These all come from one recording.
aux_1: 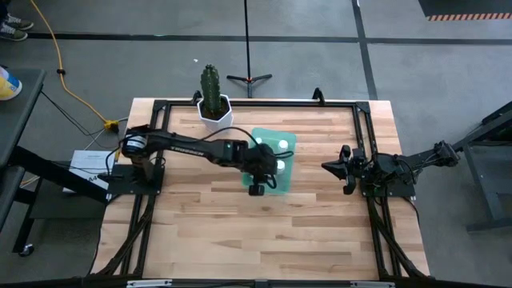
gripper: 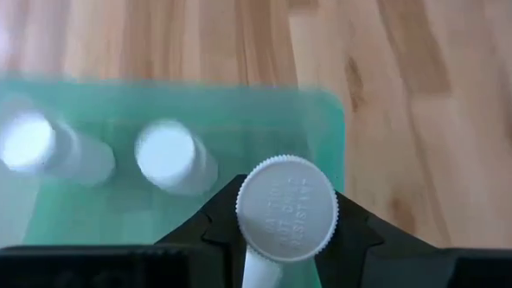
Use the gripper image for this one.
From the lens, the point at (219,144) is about 259 millimetres away.
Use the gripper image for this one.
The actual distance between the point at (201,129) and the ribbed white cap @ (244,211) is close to 200 millimetres.
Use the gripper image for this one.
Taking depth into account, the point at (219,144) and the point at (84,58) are 184 millimetres apart.
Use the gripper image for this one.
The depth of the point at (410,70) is 271 millimetres.
